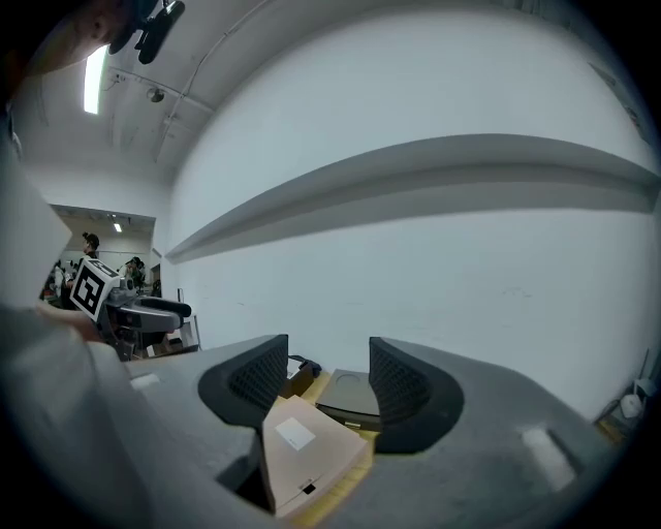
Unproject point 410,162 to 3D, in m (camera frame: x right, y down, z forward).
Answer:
(0.247, -0.303, 0.396)

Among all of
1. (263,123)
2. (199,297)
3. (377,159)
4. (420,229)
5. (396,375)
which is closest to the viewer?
(396,375)

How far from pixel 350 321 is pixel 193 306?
1.822m

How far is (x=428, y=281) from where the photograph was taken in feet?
1.427

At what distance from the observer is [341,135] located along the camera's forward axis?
399 millimetres

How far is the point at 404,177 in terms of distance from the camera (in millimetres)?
463

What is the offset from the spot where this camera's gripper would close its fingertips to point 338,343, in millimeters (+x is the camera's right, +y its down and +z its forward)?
(42, 265, 466)

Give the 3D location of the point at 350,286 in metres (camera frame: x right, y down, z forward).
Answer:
(0.077, 0.087, 0.555)

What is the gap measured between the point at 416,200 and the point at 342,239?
28.8cm

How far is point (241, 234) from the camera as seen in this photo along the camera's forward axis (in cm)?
88.5

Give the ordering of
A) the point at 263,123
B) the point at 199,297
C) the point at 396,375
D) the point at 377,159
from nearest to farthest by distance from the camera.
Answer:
the point at 396,375, the point at 377,159, the point at 263,123, the point at 199,297

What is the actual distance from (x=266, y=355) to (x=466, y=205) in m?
0.595

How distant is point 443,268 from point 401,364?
0.474 m

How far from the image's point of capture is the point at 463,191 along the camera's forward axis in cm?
37.9

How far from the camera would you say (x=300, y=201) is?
0.663m

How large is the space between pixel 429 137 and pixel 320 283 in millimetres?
583

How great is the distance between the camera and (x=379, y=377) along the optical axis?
78 mm

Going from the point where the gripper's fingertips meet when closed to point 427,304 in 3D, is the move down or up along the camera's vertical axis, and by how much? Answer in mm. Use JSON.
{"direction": "down", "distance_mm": 78}

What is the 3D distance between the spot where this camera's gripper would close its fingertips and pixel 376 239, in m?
0.458

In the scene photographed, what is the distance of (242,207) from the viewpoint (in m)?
0.648

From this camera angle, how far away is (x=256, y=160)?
588 mm

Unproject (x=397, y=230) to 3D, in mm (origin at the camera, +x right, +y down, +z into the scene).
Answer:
(221, -103, 481)

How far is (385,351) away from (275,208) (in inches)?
30.29

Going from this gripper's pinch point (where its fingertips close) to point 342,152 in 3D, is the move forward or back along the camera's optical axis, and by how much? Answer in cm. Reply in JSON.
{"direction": "forward", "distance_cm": 28.9}

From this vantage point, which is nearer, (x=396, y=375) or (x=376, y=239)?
(x=396, y=375)

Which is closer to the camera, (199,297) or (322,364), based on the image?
(322,364)

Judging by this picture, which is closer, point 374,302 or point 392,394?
point 392,394
